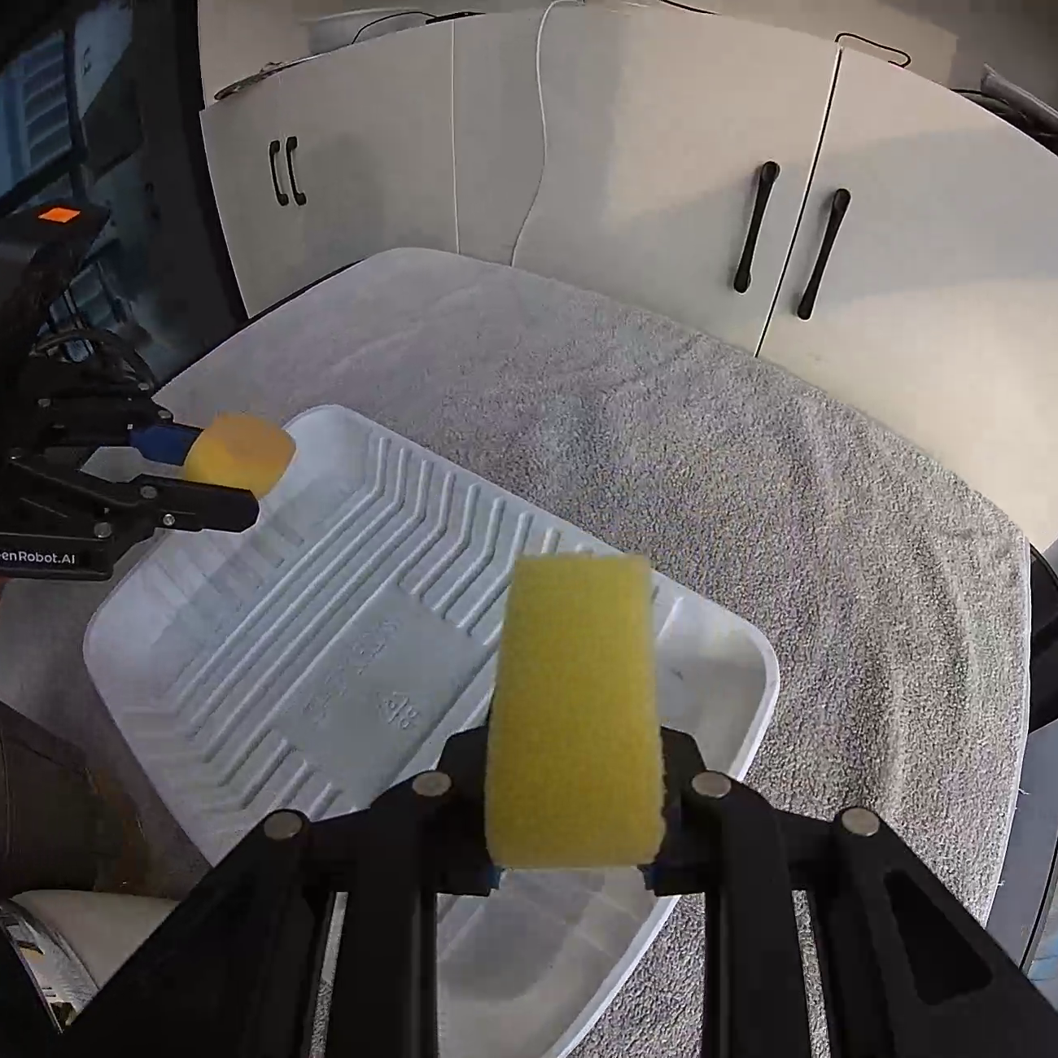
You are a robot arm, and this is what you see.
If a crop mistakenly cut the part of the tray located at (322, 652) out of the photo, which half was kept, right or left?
right

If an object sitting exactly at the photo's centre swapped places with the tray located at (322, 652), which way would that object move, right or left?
left

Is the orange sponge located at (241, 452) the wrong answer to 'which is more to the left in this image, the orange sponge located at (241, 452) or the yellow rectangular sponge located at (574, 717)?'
no

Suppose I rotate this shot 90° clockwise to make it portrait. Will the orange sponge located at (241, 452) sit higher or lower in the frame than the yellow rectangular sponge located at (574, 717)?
higher

